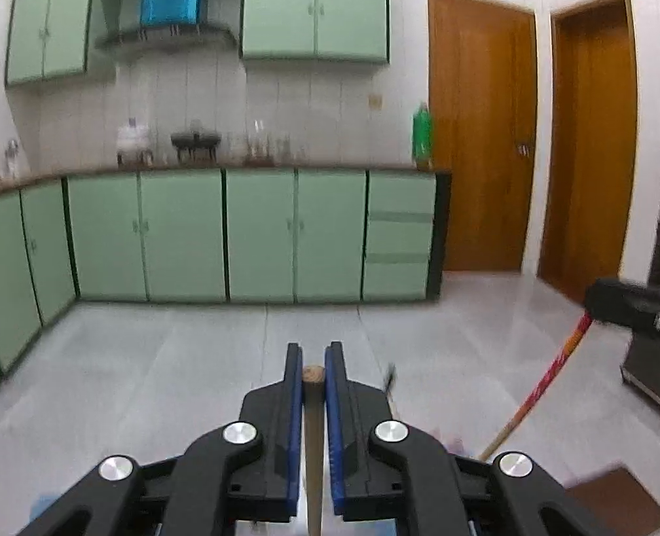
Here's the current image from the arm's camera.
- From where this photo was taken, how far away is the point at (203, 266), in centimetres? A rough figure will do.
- 206 cm
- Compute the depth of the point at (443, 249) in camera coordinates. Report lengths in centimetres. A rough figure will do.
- 216 cm
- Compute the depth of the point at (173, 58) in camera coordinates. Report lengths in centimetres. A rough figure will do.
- 214 cm
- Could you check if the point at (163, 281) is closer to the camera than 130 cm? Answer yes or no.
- no
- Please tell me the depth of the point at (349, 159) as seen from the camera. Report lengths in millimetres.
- 2470 mm
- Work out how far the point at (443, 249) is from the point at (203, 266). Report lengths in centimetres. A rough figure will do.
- 131 cm
